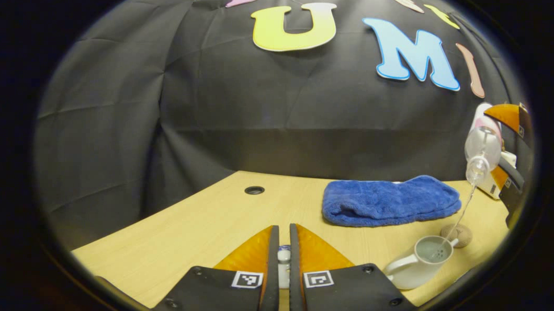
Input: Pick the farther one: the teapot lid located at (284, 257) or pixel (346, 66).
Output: pixel (346, 66)
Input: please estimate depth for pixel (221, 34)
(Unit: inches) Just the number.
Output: 19.4
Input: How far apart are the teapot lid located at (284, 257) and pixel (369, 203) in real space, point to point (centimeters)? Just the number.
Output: 31.4
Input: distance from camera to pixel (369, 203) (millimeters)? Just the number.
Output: 322
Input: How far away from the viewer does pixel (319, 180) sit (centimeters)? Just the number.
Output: 55.8
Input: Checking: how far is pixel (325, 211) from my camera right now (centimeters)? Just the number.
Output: 31.8
